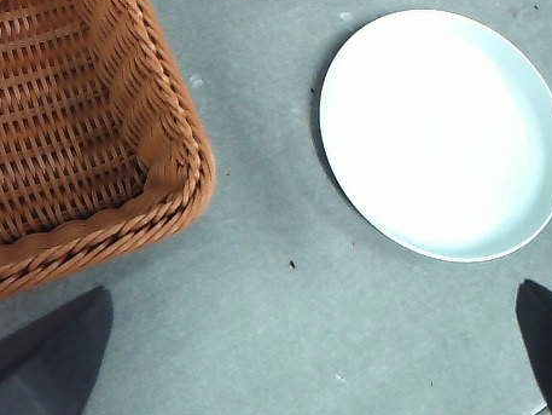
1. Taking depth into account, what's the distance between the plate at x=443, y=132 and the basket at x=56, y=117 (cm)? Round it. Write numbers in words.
twenty-six centimetres
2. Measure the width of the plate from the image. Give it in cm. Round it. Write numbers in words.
nineteen centimetres
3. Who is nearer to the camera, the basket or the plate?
the basket
